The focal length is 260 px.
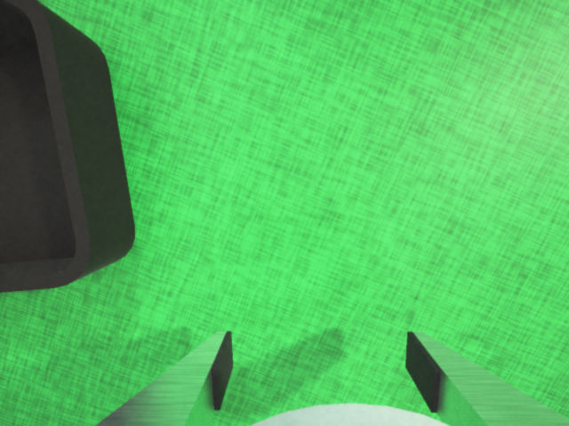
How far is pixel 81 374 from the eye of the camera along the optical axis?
14.3cm

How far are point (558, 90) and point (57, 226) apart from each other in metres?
0.253

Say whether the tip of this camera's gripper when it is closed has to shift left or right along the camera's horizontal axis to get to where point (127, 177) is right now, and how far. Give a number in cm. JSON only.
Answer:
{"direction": "left", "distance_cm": 9.4}

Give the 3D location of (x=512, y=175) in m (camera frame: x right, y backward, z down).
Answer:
(0.112, -0.126, -0.019)

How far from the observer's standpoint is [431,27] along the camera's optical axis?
11.8 cm

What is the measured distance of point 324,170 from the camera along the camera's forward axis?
5.00 inches

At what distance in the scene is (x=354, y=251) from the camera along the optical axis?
0.132 m

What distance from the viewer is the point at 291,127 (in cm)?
12.5

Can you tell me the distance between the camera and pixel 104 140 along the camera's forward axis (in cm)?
11.5

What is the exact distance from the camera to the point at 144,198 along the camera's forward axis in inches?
5.12

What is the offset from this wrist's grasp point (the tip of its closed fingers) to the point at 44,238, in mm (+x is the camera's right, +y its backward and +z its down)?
(-137, -15, -48)

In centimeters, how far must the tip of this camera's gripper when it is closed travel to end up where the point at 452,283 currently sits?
7.8

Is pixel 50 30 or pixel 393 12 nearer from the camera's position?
pixel 50 30

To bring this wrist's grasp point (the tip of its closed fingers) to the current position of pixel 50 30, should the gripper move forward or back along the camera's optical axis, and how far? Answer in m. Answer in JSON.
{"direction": "back", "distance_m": 0.023}

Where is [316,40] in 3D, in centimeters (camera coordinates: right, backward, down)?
(1.5, -12.0, -8.1)

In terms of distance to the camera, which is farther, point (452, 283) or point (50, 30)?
point (452, 283)

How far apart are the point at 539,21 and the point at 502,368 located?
174 mm

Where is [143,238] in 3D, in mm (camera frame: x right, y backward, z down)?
(-73, -133, 13)

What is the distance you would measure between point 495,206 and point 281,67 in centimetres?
12.6

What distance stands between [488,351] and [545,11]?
169 mm

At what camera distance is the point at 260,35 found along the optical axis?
120mm

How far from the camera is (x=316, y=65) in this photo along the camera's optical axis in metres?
0.121

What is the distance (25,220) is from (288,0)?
0.550 ft

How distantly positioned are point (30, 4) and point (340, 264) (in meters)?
0.162
